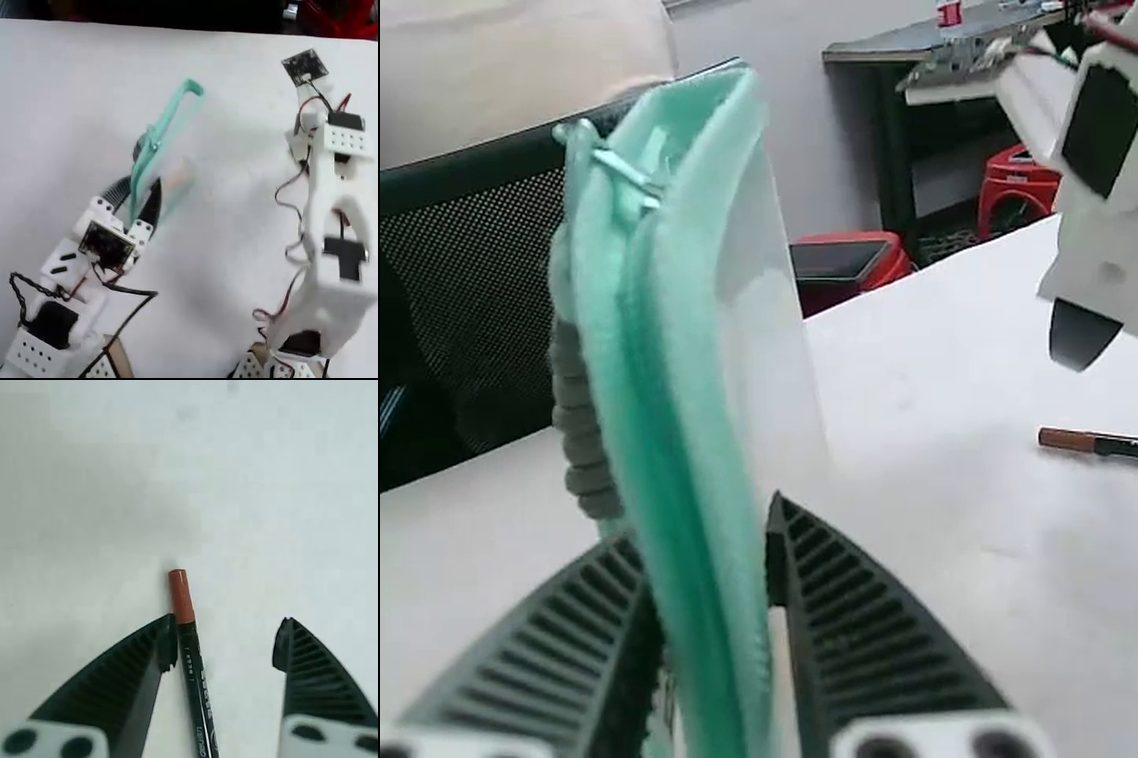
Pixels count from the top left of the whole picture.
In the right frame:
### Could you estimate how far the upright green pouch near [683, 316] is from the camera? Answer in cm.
10.2 centimetres.

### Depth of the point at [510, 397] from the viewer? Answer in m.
0.669 metres.

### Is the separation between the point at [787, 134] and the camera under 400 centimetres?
Yes.

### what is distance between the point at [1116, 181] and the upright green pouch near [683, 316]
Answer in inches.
7.3 inches.

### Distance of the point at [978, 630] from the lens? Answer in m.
0.275 metres.

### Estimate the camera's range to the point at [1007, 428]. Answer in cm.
38.0 centimetres.

